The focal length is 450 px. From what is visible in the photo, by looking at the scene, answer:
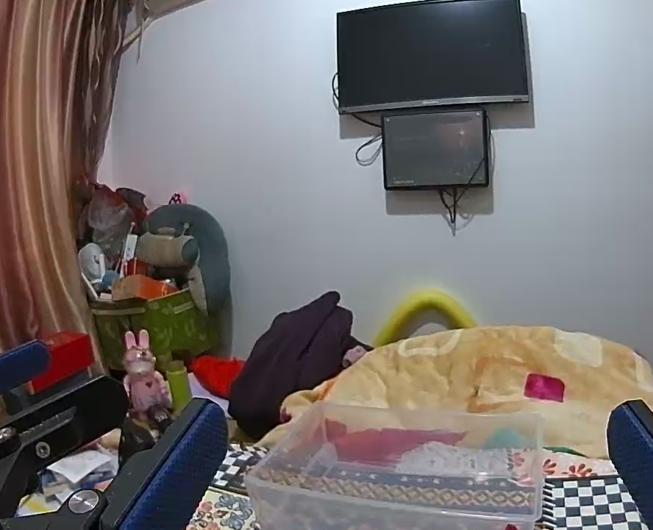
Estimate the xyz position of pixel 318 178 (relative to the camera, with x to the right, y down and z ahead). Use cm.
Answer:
(-4.0, -35.5, 187.1)

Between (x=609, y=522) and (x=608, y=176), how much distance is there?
4.892 feet

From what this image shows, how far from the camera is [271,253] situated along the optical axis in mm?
2000

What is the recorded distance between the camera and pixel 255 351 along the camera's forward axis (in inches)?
46.40

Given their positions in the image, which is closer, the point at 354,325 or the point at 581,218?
the point at 581,218

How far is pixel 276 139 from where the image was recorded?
191.4 cm

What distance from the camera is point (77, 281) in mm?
1835

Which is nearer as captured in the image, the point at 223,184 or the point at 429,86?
the point at 429,86

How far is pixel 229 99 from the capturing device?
77.74 inches

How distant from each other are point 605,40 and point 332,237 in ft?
4.515

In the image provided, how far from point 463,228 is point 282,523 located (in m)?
1.476

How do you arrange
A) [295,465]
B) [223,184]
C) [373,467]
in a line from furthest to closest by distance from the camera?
[223,184], [373,467], [295,465]

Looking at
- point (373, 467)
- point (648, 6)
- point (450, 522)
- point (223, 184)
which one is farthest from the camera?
point (223, 184)

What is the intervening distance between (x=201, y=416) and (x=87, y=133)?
2.399 metres

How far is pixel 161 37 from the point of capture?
2.091 meters

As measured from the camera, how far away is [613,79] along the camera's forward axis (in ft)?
4.477

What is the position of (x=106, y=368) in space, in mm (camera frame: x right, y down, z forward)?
(-1005, 444, 1843)

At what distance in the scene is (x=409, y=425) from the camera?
47.3 cm

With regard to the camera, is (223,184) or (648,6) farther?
(223,184)

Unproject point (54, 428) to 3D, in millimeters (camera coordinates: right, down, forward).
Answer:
(-84, 47, 113)

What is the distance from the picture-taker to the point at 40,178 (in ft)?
5.548

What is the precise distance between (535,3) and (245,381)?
1.680m

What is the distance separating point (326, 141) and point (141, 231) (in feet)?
3.277
